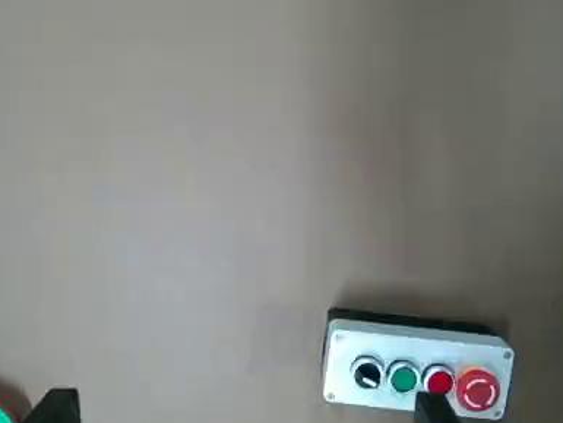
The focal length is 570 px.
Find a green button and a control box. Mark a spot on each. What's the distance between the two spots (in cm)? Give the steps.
Green button: at (404, 379), depth ~ 51.5 cm
Control box: at (382, 357), depth ~ 52.3 cm
Offset in the image plane ~ 2.6 cm
Depth offset = 52.3 - 51.5 = 0.8 cm
Distance = sqrt(offset in the image plane**2 + depth offset**2) = sqrt(2.6**2 + 0.8**2) = 2.7 cm
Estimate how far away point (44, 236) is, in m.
0.581
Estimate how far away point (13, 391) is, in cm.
60.4
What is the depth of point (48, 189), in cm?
57.4
